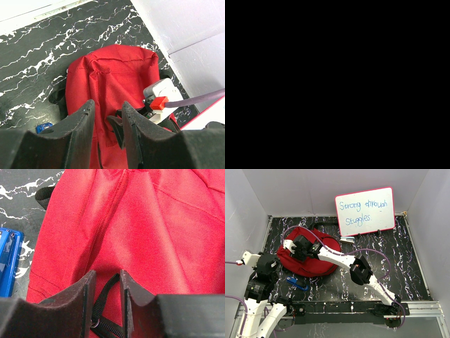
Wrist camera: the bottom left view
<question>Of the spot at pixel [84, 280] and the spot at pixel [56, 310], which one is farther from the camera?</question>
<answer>The spot at pixel [84, 280] sits farther back.</answer>
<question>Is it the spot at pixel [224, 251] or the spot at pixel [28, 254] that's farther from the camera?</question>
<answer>The spot at pixel [28, 254] is more distant.</answer>
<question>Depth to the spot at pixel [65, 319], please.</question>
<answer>Roughly 57 mm.</answer>
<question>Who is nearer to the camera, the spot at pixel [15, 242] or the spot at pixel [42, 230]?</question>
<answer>The spot at pixel [42, 230] sits closer.</answer>
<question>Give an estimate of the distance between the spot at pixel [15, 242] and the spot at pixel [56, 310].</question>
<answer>About 202 mm, straight-line.</answer>
